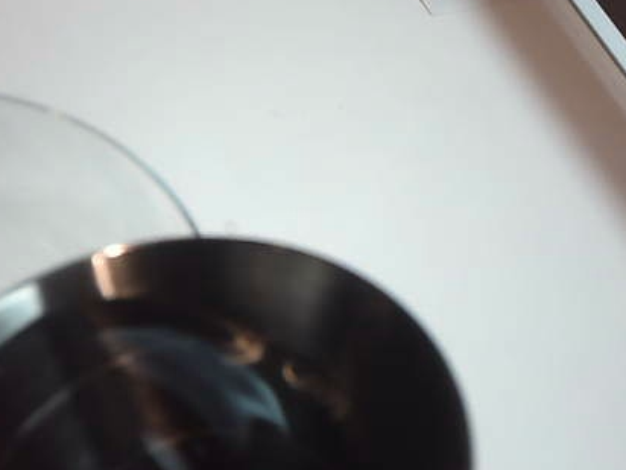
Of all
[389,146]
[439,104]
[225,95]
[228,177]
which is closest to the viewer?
[228,177]

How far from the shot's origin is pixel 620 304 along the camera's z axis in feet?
1.426

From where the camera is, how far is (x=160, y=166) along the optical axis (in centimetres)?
34.5

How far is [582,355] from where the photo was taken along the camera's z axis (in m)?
0.402

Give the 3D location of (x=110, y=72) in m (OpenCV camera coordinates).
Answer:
(-0.104, -0.083, 0.359)

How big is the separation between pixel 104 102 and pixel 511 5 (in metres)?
0.339

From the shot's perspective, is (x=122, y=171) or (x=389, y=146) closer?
(x=122, y=171)

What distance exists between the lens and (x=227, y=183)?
1.168 ft

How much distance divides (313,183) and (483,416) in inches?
5.99

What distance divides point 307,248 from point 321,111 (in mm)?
94

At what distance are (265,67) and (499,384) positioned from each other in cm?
22.1

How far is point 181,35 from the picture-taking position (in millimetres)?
391

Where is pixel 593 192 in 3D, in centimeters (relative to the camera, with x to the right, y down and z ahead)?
(19.1, -2.9, 47.6)

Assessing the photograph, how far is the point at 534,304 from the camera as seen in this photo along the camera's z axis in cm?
40.5

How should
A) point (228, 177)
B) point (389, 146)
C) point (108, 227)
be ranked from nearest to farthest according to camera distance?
point (108, 227), point (228, 177), point (389, 146)

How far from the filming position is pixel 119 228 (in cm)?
31.9

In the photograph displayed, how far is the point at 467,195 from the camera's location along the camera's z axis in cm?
42.5

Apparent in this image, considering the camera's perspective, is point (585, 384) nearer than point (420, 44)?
Yes

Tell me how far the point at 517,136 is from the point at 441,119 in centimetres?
6.1

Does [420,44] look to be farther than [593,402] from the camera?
Yes

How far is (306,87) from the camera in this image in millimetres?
412

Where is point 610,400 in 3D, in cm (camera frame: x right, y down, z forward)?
(16.9, 9.5, 39.4)

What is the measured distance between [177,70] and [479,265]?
202 mm
